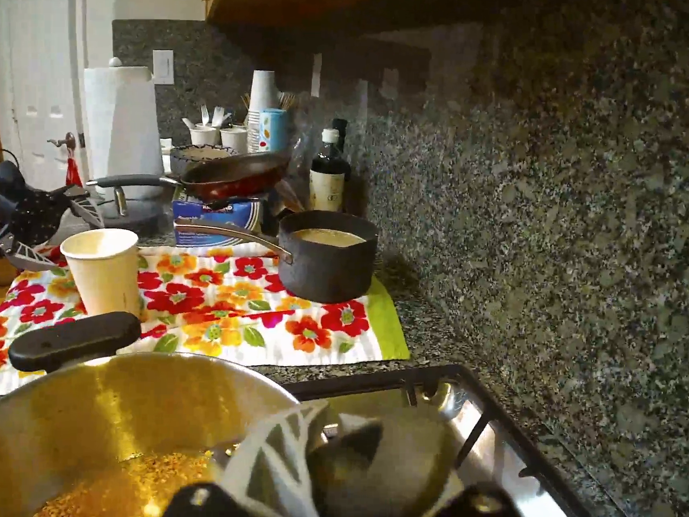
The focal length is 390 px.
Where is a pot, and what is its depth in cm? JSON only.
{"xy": [324, 274], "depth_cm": 53.9}
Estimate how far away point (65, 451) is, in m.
0.22
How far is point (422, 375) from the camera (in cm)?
42.1
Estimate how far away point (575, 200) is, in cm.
34.6
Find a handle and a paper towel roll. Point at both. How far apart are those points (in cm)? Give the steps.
Handle: pixel (195, 227), depth ≈ 52.3 cm
Paper towel roll: pixel (123, 143), depth ≈ 75.9 cm
Offset across the image ≈ 34.4 cm
Depth offset = 75.9 − 52.3 = 23.6 cm
Distance = √(offset across the image² + depth offset²) = √(34.4² + 23.6²) = 41.7 cm
